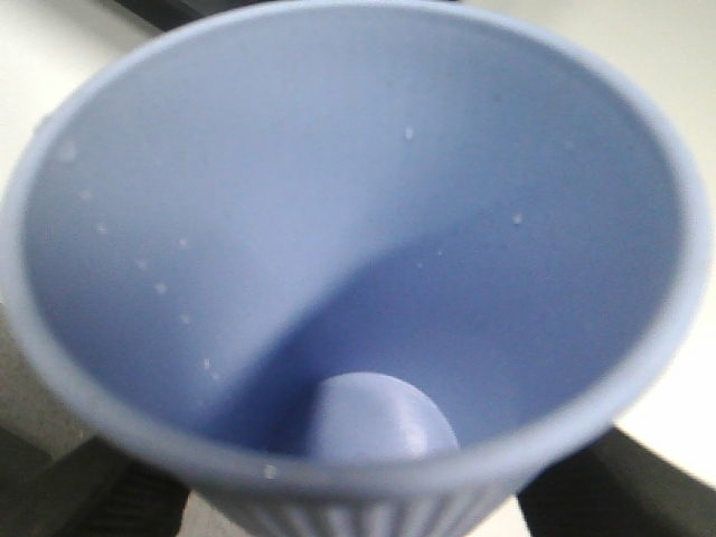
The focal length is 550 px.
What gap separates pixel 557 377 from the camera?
92 mm

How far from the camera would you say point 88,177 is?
0.266 ft

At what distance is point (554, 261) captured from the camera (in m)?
0.10

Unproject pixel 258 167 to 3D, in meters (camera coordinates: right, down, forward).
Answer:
(-0.021, -0.018, 0.111)

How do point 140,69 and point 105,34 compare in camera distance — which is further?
point 105,34

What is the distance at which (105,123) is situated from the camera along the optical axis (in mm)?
83

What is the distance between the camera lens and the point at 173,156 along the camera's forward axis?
0.315ft

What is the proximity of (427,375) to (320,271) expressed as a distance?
0.05 meters

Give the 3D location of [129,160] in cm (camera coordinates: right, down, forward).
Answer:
(-3.7, -1.5, 8.8)

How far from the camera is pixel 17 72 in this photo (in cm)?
42.4

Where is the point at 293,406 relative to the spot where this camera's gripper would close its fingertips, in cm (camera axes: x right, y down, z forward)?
(-2.1, 1.2, 4.4)

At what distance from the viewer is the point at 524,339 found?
4.29 inches

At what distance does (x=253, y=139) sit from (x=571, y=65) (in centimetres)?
5.8

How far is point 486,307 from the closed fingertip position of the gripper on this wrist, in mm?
34

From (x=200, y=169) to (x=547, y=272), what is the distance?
0.07m

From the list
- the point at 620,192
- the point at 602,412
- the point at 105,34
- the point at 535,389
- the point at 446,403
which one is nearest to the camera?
the point at 602,412

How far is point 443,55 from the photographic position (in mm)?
96

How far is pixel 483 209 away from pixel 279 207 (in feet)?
0.14

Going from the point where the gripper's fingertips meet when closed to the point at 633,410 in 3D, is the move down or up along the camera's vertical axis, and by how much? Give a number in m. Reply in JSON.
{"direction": "down", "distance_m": 0.099}

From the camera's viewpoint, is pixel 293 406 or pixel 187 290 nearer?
pixel 187 290

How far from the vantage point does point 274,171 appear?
0.11m

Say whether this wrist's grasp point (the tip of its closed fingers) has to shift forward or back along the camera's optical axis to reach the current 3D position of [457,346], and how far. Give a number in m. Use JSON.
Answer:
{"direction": "forward", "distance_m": 0.022}

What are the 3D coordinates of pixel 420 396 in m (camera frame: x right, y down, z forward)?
(0.017, 0.042, 0.163)

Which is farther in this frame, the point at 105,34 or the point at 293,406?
the point at 105,34

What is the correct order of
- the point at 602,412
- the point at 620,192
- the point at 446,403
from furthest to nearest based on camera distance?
the point at 446,403
the point at 620,192
the point at 602,412

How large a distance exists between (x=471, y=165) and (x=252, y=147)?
43 millimetres

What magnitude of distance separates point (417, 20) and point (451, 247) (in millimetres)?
48
